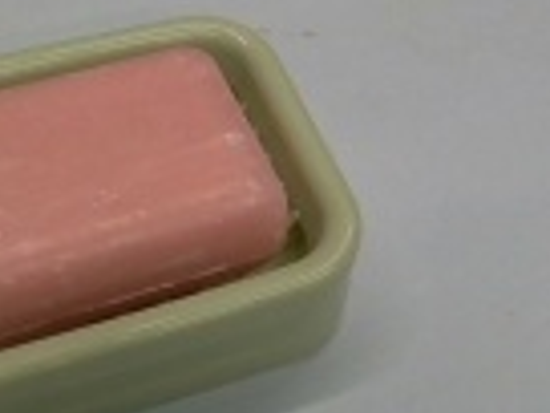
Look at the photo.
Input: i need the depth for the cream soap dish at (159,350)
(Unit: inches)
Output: roughly 7.1 inches
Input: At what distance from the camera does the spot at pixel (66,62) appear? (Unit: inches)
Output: roughly 8.4 inches
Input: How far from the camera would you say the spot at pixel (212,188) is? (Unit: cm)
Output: roughly 18.1 centimeters
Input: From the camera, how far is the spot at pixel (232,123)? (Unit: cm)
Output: roughly 19.0 centimeters
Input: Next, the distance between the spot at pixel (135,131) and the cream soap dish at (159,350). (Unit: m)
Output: roughly 0.046 meters
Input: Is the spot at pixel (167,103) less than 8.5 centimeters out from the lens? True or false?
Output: false
